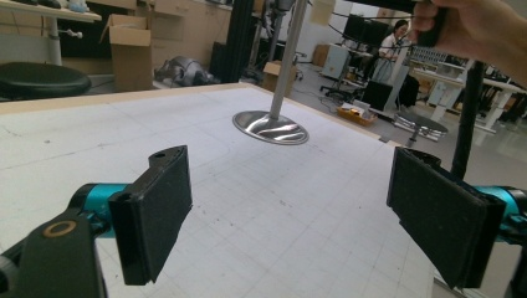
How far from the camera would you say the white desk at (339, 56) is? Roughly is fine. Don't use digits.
three hundred sixty-four centimetres

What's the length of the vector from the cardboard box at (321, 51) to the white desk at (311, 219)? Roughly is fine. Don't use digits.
four hundred twenty-nine centimetres

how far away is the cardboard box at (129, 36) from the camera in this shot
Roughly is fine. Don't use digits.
one hundred eighty-one centimetres

